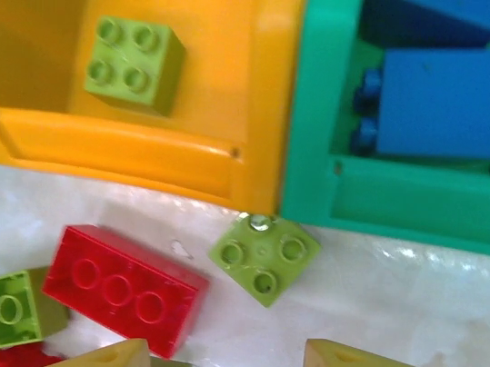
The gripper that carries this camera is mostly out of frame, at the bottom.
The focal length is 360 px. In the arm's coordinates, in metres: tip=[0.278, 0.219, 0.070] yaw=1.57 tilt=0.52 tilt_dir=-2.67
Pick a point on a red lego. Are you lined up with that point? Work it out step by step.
Red lego: pixel (125, 290)
Where the gripper would land: (262, 304)
Gap right in the image ~ -0.054 m
Gap up in the image ~ 0.008 m
Image right, in the arm's axes = (cos(yaw), sin(yaw)) = (cos(1.57), sin(1.57)) = (0.001, 1.000)
Image up, in the arm's axes = (-sin(yaw), cos(yaw)) = (-1.000, 0.001)
Move = gap right * image right + gap up * image up = -0.054 * (0.001, 1.000) + 0.008 * (-1.000, 0.001) = (-0.008, -0.054) m
New position = tip + move = (0.278, 0.219) + (-0.008, -0.054) = (0.270, 0.165) m
Distance to move = sqrt((-0.008)**2 + (-0.054)**2) = 0.055 m
Lined up (within 0.02 m)? 0.055 >= 0.02, so no
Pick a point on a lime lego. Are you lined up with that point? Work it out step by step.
Lime lego: pixel (134, 64)
Where the gripper would land: (262, 304)
Gap right in the image ~ -0.046 m
Gap up in the image ~ 0.098 m
Image right, in the arm's axes = (cos(yaw), sin(yaw)) = (cos(1.57), sin(1.57)) = (0.001, 1.000)
Image up, in the arm's axes = (-sin(yaw), cos(yaw)) = (-1.000, 0.001)
Move = gap right * image right + gap up * image up = -0.046 * (0.001, 1.000) + 0.098 * (-1.000, 0.001) = (-0.098, -0.046) m
New position = tip + move = (0.278, 0.219) + (-0.098, -0.046) = (0.180, 0.173) m
Distance to move = sqrt((-0.098)**2 + (-0.046)**2) = 0.108 m
Lined up (within 0.02 m)? 0.108 >= 0.02, so no
